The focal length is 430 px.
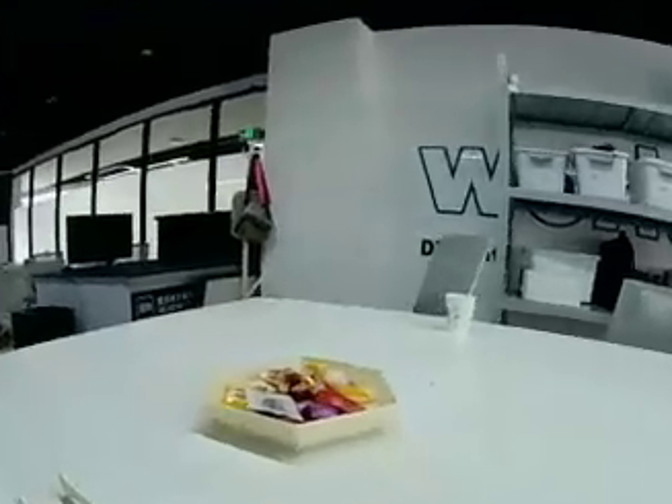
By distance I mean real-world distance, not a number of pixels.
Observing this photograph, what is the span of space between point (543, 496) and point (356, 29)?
10.417ft

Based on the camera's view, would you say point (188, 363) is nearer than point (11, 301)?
Yes

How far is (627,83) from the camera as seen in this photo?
230.3 centimetres

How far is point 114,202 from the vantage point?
464.3 centimetres

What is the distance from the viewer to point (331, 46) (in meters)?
2.944

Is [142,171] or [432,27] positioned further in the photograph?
[142,171]

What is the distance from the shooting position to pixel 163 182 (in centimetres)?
434.8

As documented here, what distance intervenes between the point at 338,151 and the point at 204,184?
1.766m

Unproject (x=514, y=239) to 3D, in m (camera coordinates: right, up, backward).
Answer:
(1.134, 0.124, -2.622)

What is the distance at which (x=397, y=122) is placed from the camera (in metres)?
2.955

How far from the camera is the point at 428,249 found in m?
2.848

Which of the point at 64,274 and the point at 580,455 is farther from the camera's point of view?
the point at 64,274

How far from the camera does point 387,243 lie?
2928 mm

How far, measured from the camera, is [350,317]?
105.8 cm

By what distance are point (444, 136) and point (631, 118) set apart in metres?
1.257

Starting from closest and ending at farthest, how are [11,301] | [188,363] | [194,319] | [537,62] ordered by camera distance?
[188,363], [194,319], [537,62], [11,301]

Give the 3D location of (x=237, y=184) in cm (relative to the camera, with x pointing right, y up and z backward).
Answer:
(-90.1, 66.0, -398.2)

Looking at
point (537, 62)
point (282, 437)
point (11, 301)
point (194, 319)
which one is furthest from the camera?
point (11, 301)

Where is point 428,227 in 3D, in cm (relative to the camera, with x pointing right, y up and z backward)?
(61.1, 17.8, -285.6)

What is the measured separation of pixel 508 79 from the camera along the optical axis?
7.049 ft

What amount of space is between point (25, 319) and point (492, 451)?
9.300ft

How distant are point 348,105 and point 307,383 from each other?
2703 mm

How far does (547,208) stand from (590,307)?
72.7 centimetres
